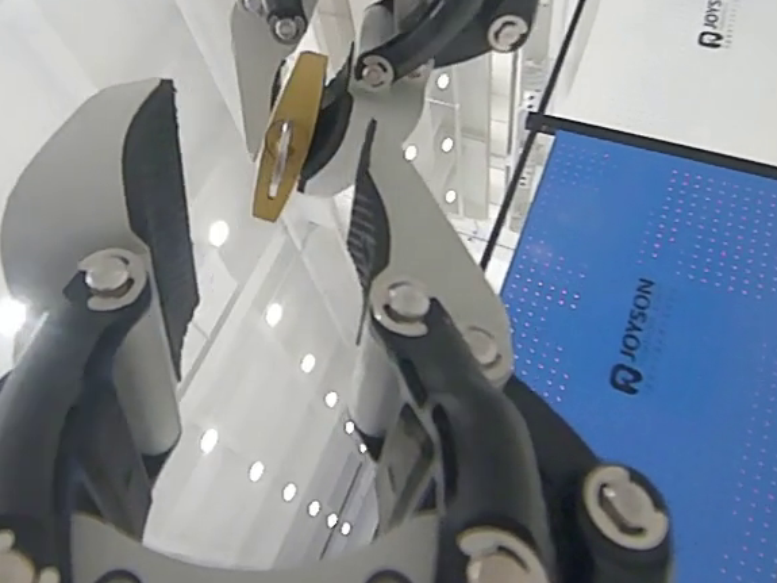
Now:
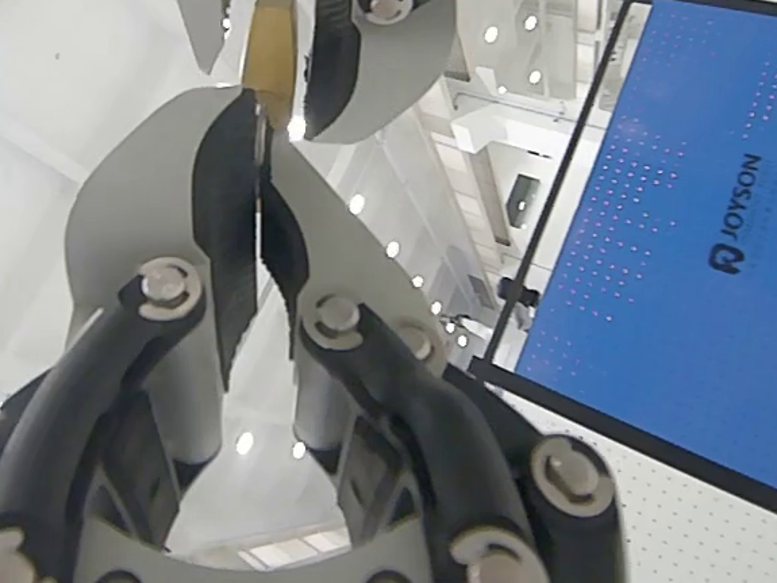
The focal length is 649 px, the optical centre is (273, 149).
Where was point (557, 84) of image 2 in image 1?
[470, 204]
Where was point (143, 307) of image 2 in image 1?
moved
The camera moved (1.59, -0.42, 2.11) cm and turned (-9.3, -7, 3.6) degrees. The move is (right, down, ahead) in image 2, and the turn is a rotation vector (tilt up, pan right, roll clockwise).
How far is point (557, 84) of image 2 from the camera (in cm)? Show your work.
Match in image 1: (470, 204)
Lens distortion: small
Corrected for the turn = (470, 204) rotated by (9.3, 7, -3.6) degrees = (561, 83)
Parallax in x = 561 − 557 = 4 px, too small to triangulate
Estimated depth ≈ 679.9 cm
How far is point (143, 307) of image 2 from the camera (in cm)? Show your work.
Match in image 1: it moved, so can't triangulate
Estimated depth ≈ 9.2 cm
